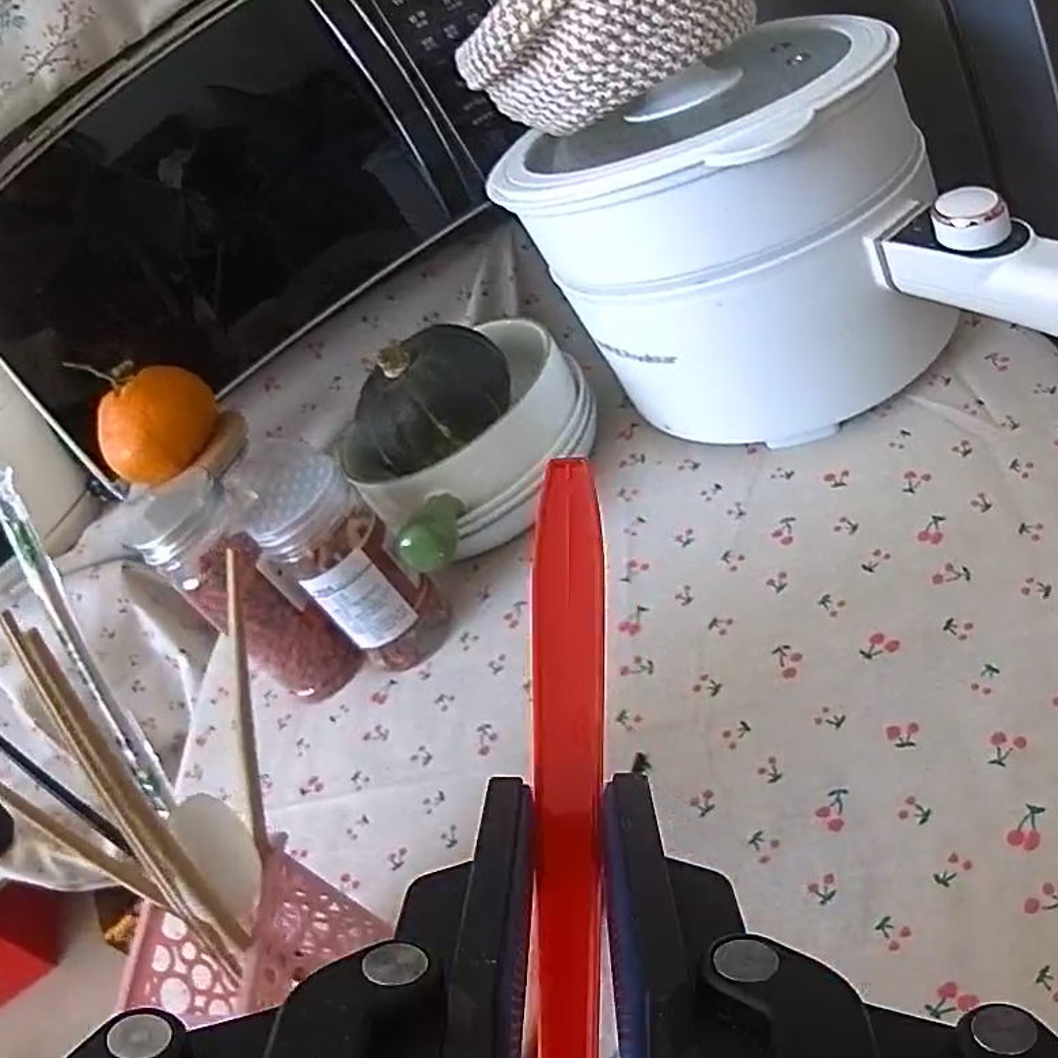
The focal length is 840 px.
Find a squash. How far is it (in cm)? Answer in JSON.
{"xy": [433, 390], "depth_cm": 46.3}
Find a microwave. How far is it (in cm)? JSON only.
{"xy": [291, 139], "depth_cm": 50.7}
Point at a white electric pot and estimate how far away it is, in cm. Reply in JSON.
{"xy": [713, 224], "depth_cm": 33.9}
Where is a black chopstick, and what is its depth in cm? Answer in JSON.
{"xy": [117, 837], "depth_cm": 28.3}
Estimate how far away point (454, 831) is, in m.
0.38
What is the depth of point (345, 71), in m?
0.49
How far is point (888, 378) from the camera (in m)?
0.40
